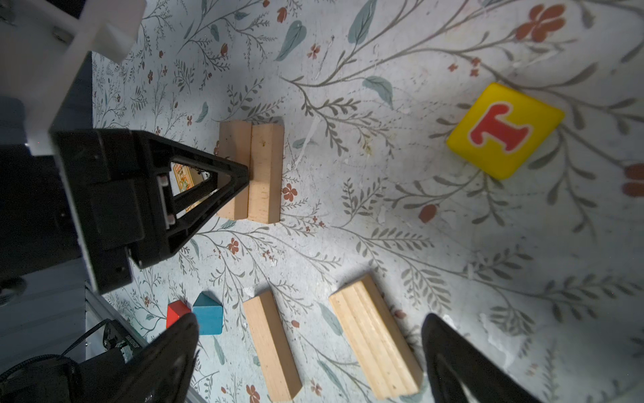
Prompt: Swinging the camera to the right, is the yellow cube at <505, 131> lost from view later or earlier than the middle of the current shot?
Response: later

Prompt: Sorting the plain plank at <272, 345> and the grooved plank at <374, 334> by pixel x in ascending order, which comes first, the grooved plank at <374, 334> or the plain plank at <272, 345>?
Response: the plain plank

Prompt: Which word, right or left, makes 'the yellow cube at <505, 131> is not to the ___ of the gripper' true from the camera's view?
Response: left

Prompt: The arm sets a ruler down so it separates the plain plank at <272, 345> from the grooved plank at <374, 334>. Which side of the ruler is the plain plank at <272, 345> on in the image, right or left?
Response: left

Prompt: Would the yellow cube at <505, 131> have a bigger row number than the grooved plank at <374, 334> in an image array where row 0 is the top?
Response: no

